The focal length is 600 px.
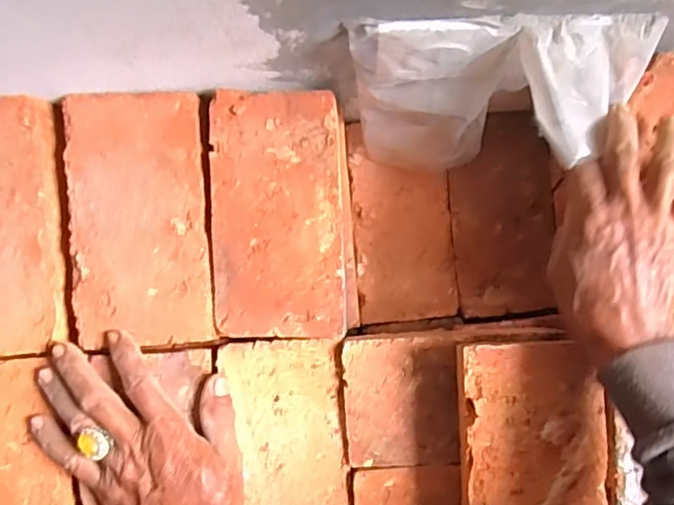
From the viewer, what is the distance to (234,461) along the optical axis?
0.438 m

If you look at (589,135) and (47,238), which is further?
(47,238)

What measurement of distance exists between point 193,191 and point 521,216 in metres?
0.293

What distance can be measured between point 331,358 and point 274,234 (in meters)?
0.105

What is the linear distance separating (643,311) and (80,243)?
0.398 metres

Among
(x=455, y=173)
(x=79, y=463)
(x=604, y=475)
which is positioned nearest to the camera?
(x=604, y=475)

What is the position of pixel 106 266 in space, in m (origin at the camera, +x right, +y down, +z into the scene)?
(-0.166, 0.012, 0.473)

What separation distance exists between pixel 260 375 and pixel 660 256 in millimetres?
299

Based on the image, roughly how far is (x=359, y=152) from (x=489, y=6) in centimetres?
21.8

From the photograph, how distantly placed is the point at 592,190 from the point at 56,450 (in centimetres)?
40.7

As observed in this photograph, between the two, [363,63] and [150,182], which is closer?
[363,63]

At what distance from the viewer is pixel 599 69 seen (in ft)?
1.304

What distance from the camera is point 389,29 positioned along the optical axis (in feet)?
1.263

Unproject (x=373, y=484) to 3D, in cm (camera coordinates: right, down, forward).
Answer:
(2.8, 17.8, 45.0)

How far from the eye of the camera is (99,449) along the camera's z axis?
429 mm

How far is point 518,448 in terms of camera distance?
39.7 cm

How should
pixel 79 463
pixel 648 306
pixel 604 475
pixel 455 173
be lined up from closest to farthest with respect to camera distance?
1. pixel 648 306
2. pixel 604 475
3. pixel 79 463
4. pixel 455 173

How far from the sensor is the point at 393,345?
0.459 meters

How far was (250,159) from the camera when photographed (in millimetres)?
477

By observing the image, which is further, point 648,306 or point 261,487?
point 261,487

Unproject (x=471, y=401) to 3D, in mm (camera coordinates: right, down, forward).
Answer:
(94, 104, 406)

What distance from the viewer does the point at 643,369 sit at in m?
0.331

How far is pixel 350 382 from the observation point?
0.458m
